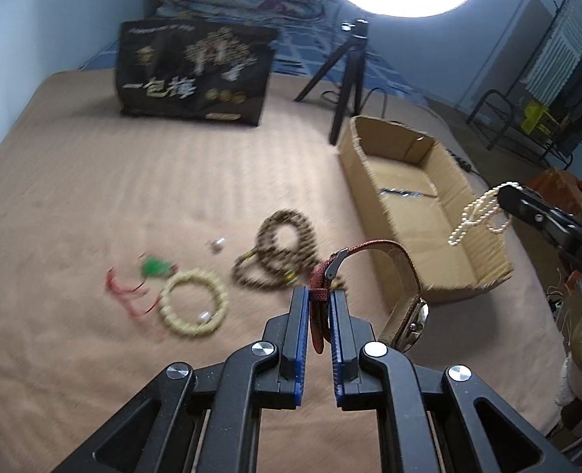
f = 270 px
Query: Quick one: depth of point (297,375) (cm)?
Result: 6.9 centimetres
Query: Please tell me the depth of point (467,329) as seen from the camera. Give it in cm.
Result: 26.7 centimetres
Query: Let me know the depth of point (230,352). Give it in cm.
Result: 20.8 centimetres
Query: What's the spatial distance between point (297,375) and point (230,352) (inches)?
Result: 6.3 inches
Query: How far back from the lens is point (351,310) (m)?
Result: 0.253 metres
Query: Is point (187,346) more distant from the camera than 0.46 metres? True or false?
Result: false
